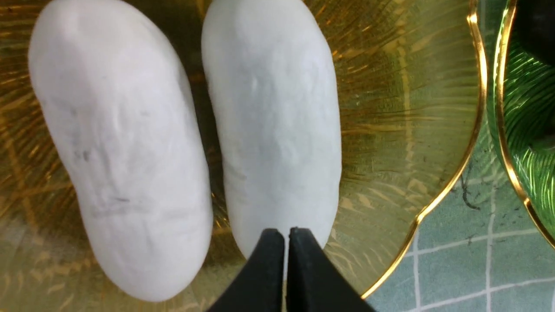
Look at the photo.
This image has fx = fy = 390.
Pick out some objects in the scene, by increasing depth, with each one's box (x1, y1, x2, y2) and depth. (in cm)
- white oblong object: [29, 0, 213, 302], 12.8 cm
- white oblong object: [202, 0, 342, 257], 13.8 cm
- amber glass plate: [0, 0, 486, 312], 19.2 cm
- green glass bowl: [487, 0, 555, 247], 21.6 cm

